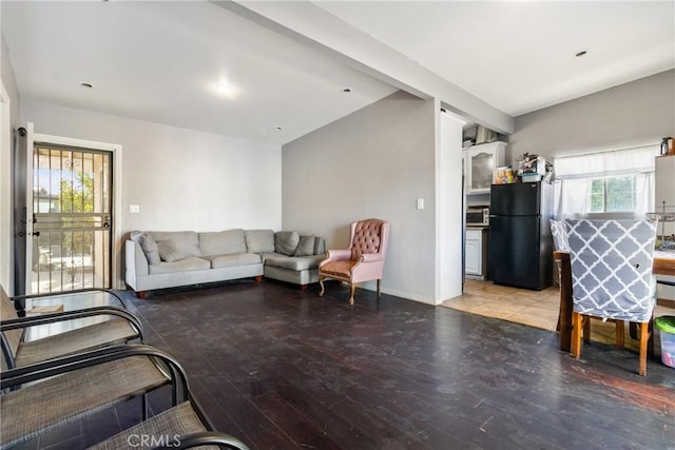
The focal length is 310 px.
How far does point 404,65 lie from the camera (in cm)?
331

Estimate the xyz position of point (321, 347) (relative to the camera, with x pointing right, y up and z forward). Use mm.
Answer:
(-133, -995, 2523)

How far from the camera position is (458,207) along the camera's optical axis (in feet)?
13.8

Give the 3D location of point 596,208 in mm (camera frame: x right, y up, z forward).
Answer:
(3749, 244, 4492)

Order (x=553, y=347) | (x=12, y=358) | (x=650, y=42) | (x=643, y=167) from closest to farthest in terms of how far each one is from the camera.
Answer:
(x=12, y=358)
(x=553, y=347)
(x=650, y=42)
(x=643, y=167)

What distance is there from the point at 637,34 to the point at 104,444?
4.84m

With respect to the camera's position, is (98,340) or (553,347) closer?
(98,340)

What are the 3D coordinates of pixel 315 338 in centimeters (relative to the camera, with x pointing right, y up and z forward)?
(-19, -99, 270)

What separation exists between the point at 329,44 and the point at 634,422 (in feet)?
10.6

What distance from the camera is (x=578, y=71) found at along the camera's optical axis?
372 centimetres

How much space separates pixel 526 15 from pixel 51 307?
16.5 ft

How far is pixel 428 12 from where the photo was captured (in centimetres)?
260

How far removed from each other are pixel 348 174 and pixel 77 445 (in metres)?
4.09

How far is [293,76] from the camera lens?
3.61 meters

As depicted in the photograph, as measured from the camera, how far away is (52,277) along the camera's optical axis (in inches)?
163

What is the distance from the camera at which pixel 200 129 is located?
5148 millimetres

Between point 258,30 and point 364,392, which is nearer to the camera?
point 364,392

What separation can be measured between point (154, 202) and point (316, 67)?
326cm

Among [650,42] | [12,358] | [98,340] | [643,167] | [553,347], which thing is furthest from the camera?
[643,167]

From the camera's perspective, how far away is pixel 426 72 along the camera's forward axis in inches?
141

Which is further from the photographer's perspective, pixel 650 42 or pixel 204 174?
pixel 204 174

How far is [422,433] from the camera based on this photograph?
1511 millimetres

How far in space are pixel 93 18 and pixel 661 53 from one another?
562 cm
